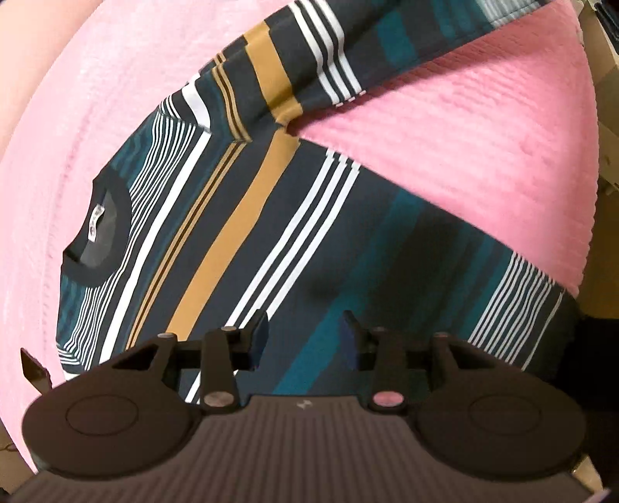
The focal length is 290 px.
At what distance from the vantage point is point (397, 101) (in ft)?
0.756

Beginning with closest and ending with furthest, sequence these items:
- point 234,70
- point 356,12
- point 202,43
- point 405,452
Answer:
1. point 405,452
2. point 356,12
3. point 234,70
4. point 202,43

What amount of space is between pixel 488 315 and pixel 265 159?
23.3 cm

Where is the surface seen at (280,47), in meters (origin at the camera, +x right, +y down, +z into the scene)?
(-0.020, -0.167, 0.199)

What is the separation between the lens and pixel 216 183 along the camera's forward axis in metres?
0.251

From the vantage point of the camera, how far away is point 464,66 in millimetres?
214

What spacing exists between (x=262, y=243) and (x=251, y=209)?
32 mm

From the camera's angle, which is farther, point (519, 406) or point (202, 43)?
point (202, 43)

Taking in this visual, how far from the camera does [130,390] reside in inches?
2.15

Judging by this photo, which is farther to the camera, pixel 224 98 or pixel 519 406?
pixel 224 98

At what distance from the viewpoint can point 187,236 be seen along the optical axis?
25.6 centimetres

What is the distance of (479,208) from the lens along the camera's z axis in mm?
206

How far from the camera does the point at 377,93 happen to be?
0.770 feet

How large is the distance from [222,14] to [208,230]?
31.1 cm

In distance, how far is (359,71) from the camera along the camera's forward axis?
210 mm

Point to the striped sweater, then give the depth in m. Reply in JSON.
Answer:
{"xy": [271, 232], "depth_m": 0.236}

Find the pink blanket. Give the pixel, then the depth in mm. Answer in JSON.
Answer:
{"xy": [483, 154], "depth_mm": 209}

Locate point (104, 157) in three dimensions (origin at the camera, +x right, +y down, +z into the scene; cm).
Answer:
(-26.3, -11.5, 29.5)

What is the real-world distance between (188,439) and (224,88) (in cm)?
26.3
